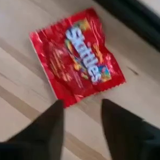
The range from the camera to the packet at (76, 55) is 172mm.
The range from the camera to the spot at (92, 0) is 173mm.
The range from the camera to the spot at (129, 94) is 184mm.
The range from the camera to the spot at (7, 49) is 179mm.
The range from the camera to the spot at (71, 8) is 174mm.
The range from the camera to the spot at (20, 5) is 173mm.
